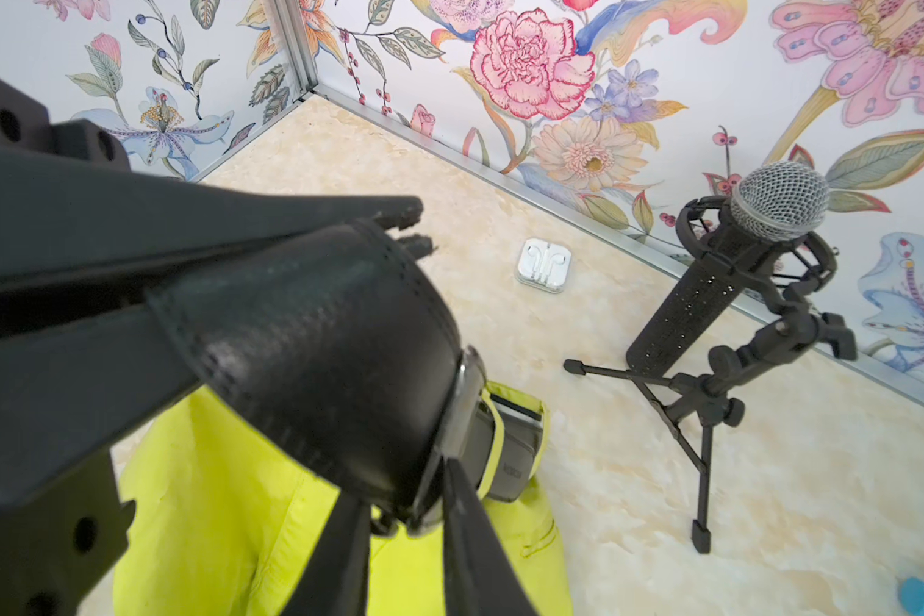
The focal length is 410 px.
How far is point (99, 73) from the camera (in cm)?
55.9
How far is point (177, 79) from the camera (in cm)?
64.1
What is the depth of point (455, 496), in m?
0.08
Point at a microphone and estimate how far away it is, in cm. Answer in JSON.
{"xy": [774, 208], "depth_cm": 27.2}
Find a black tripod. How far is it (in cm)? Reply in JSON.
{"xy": [782, 340], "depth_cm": 25.4}
